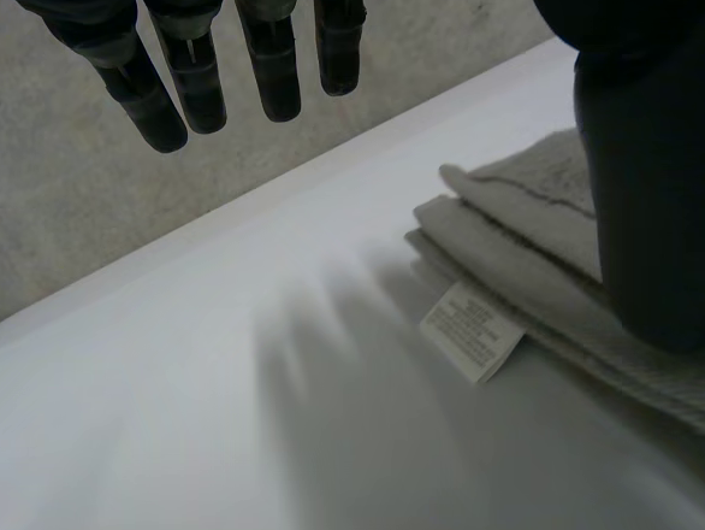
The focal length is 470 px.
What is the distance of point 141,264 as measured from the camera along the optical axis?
20.70 inches

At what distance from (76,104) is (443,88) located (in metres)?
0.462

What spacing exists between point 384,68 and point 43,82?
1.339ft

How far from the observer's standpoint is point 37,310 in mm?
552

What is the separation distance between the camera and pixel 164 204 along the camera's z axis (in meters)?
0.618

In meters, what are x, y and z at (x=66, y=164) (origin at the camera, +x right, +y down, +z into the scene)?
(-0.350, -0.123, 0.577)

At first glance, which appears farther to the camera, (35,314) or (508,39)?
(508,39)

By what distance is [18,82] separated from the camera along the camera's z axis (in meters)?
0.537

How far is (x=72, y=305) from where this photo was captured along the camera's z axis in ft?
1.617

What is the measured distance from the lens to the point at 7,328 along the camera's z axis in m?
0.543

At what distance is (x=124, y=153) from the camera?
587 mm

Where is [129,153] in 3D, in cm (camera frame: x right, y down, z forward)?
(-27.8, -13.9, 58.8)

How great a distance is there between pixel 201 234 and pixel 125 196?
16.2 cm

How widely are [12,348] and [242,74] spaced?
0.393 meters

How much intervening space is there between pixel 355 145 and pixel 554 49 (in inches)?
11.18

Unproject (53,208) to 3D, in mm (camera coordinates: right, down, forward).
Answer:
(-376, -70, 591)

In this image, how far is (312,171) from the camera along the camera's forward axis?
1.813ft

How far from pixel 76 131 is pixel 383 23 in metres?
0.401

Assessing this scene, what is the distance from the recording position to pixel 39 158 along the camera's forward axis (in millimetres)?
568
